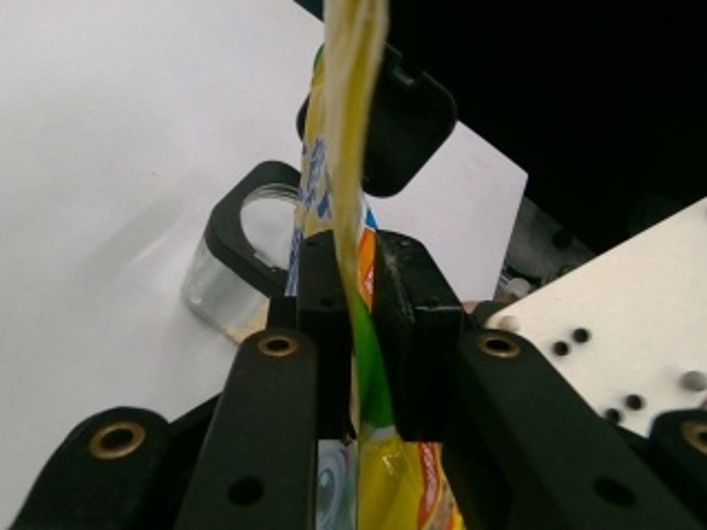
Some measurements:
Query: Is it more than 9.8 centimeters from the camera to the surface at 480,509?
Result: no
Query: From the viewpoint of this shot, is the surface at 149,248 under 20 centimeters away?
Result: no
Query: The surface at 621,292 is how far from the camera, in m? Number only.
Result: 0.143
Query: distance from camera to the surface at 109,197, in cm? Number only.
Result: 30.1
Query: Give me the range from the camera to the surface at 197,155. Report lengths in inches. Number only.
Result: 13.9
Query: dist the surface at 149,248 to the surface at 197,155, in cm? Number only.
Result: 9.1
